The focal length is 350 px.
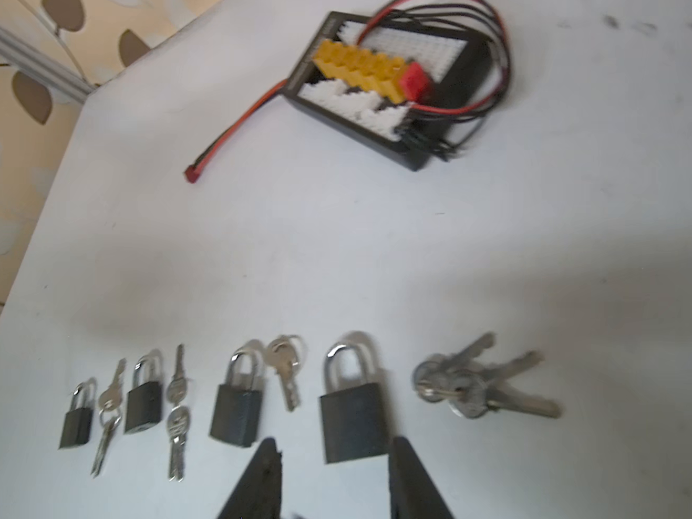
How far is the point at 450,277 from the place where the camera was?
0.555 ft

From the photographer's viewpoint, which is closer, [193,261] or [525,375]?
[525,375]

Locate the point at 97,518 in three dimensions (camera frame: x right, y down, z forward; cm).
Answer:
(-18.7, 18.3, 26.2)

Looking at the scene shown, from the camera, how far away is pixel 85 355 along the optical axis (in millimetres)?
349

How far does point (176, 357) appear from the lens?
0.860ft

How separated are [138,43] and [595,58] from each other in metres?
0.653

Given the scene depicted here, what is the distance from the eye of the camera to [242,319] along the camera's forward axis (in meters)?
0.239

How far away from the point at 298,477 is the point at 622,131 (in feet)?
0.688

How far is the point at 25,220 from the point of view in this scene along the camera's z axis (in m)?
0.633

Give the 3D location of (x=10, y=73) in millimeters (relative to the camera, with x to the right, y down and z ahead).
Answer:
(-612, -318, 620)

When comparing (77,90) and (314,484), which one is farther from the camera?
(77,90)

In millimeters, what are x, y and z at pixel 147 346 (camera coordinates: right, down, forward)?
(-167, 69, 292)

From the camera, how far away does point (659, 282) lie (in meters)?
0.128

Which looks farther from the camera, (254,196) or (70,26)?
(70,26)

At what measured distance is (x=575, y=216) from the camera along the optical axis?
0.148 meters

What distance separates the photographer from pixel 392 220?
196mm

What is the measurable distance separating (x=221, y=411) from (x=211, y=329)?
6.2 centimetres

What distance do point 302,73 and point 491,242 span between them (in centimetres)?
17.8

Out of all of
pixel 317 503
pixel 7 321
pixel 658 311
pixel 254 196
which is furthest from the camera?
pixel 7 321

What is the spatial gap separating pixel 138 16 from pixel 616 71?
0.618 meters

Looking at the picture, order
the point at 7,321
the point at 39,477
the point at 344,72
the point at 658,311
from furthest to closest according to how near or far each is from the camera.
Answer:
the point at 7,321 → the point at 39,477 → the point at 344,72 → the point at 658,311

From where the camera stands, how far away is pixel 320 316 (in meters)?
0.204

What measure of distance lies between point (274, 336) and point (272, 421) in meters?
0.045
